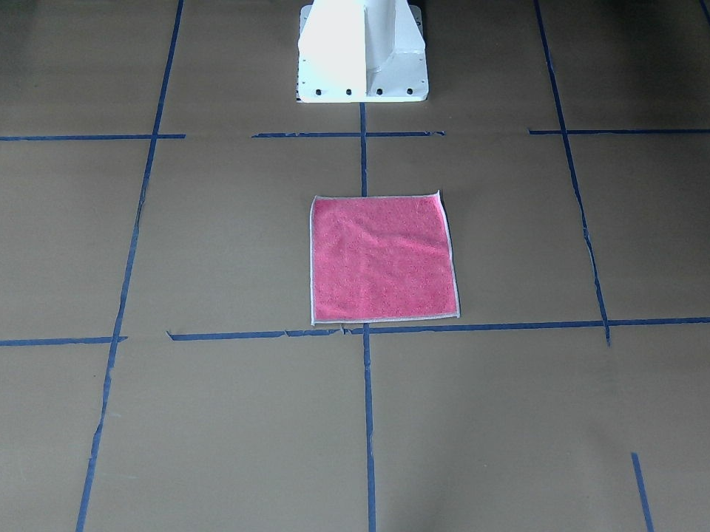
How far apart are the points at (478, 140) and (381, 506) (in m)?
0.680
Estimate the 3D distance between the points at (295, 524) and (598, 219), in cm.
71.7
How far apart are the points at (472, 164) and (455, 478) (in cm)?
55.8
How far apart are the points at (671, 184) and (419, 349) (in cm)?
59.0
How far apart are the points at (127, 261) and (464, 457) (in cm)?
63.7
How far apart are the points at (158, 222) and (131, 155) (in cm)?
16.5
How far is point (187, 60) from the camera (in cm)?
105.8
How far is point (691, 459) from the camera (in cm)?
77.5
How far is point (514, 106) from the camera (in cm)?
103.7
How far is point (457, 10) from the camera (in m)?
1.141
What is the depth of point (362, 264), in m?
0.877
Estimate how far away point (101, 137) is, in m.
0.965
